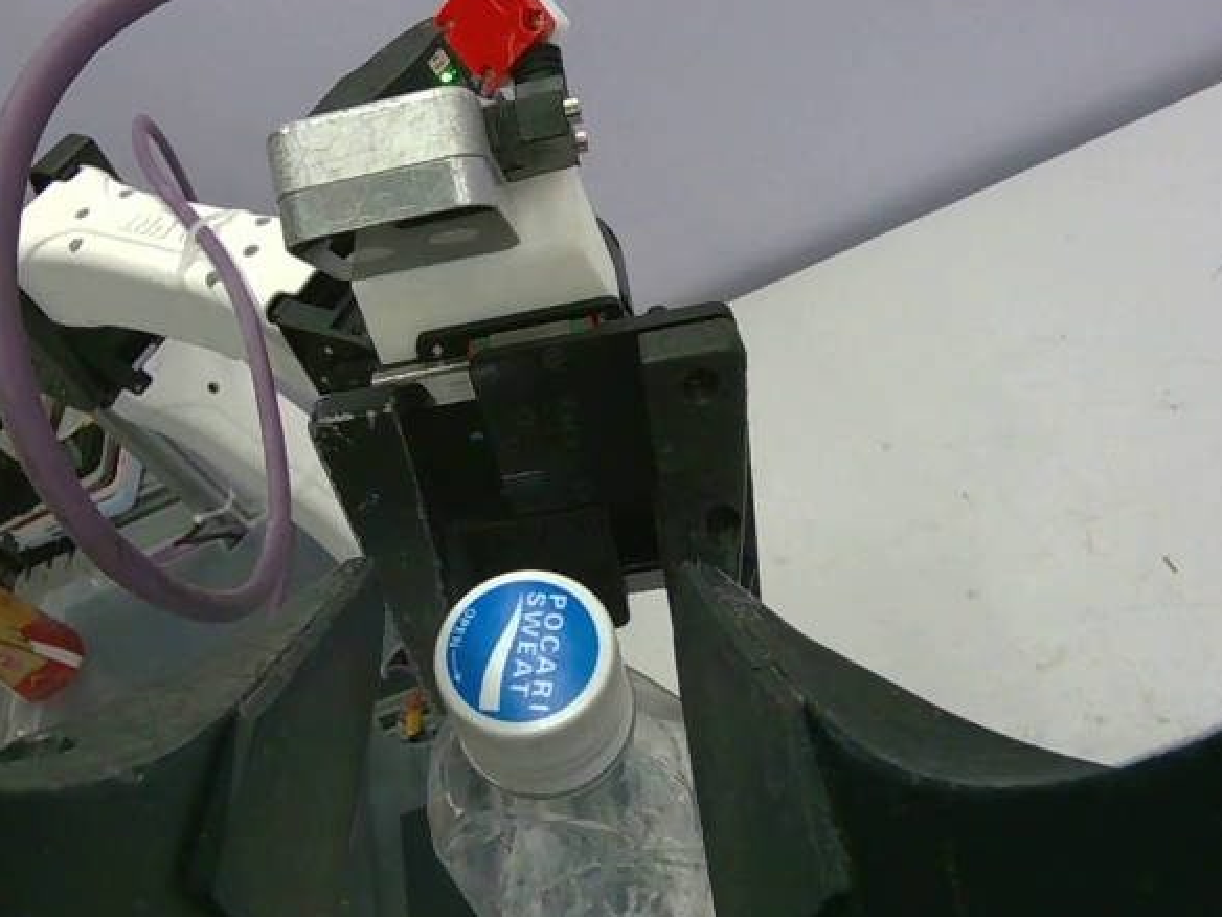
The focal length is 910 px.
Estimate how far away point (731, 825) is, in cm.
10.2
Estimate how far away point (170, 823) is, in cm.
6.3
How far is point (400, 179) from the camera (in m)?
0.168
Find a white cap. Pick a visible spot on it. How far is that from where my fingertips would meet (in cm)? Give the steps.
Where the fingertips would meet: pixel (525, 579), depth ≈ 14.9 cm
White cap: pixel (528, 662), depth ≈ 14.3 cm
Forward = object depth − fingertip depth = 14.3 − 14.9 = -0.6 cm
Right of the fingertips ≈ 0.1 cm
Down from the fingertips ≈ 1.2 cm
Total distance = √(forward² + right² + down²) = √((-0.6)² + 0.1² + 1.2²) = 1.3 cm
